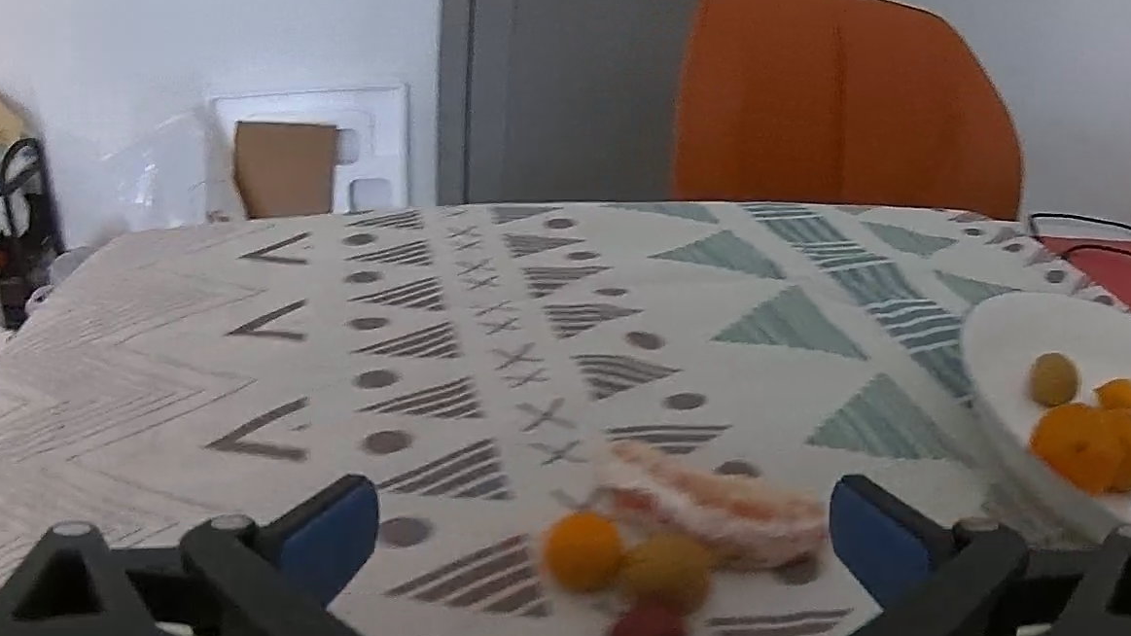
- How far should the jaws open to grab the small orange at (580, 550)?
- About 2.5 cm
- How far does the camera sit from the small orange at (580, 550)?
- About 21.1 cm
